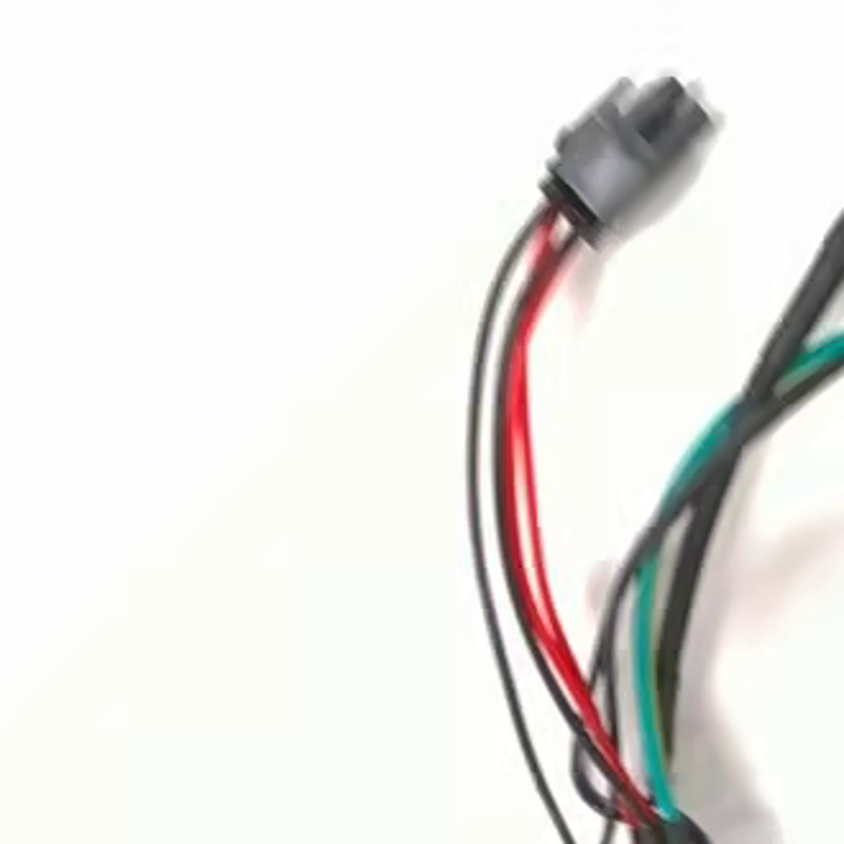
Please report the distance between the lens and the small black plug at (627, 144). 0.143 m
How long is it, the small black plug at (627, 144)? 0.025 m
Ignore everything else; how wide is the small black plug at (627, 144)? 0.014 m
